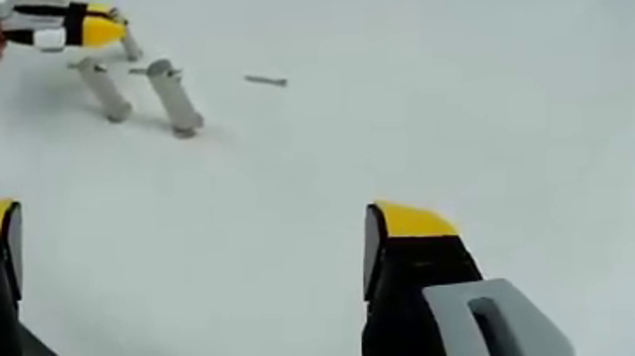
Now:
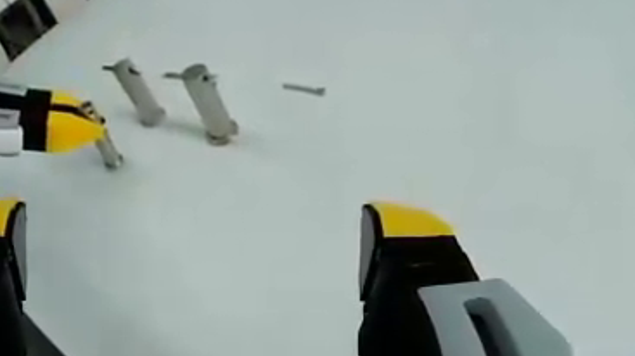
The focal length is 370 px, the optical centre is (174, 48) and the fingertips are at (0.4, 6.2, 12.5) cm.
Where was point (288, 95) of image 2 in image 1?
[250, 87]
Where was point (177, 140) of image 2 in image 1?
[143, 134]
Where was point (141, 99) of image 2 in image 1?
[106, 95]
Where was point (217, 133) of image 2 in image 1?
[182, 127]
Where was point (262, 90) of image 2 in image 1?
[224, 82]
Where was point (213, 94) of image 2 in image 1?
[178, 88]
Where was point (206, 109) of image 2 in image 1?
[172, 103]
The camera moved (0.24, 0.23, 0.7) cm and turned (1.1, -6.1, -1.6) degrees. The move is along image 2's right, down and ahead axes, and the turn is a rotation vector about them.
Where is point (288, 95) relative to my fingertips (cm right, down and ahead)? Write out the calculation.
Match in image 1: (250, 87)
Lens distortion: small
Corrected for the turn = (250, 87) rotated by (-1.1, 6.1, 1.6) degrees = (291, 98)
Disparity in x = 291 - 288 = 3 px, too small to triangulate
Estimated depth ≈ 28.8 cm
Right of the camera ≈ 9.1 cm
Down from the camera ≈ 3.8 cm
From the fingertips = (right, down, depth) - fingertips = (9.1, 3.8, 28.8) - (0.4, 6.2, 12.5) = (8.7, -2.4, 16.3) cm
Between the fingers? no
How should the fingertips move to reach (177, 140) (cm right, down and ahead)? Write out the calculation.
Match in image 1: (143, 134)
Lens distortion: small
Corrected for the turn = (143, 134) rotated by (-1.1, 6.1, 1.6) degrees = (180, 141)
Disparity in x = 180 - 177 = 3 px, too small to triangulate
Estimated depth ≈ 29.9 cm
Right of the camera ≈ 0.2 cm
Down from the camera ≈ 7.7 cm
From the fingertips = (right, down, depth) - fingertips = (0.2, 7.7, 29.9) - (0.4, 6.2, 12.5) = (-0.2, 1.5, 17.4) cm
Between the fingers? no
